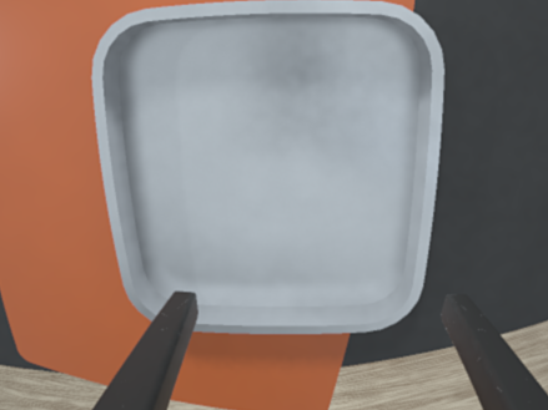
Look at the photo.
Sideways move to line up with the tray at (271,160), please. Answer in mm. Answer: left 24 millimetres
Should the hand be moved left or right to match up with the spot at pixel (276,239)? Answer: left
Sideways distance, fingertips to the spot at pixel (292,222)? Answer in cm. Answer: left 1.1 centimetres
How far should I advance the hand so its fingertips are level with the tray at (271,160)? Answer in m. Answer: 0.139 metres
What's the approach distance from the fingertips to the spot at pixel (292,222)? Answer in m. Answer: 0.138 metres
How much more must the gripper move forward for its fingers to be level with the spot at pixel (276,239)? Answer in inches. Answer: 5.4 inches
